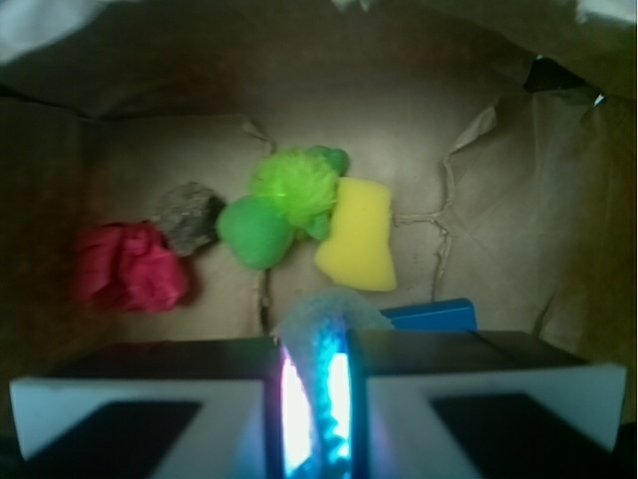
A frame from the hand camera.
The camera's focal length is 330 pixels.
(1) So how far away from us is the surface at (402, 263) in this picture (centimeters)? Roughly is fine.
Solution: 19 cm
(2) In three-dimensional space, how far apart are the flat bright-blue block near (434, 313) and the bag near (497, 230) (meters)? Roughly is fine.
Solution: 0.06 m
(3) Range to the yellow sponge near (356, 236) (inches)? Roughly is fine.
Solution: 6 in
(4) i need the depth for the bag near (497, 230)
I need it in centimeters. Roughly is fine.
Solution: 18 cm
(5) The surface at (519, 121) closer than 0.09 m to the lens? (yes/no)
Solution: No
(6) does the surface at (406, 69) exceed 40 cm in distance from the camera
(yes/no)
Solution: No
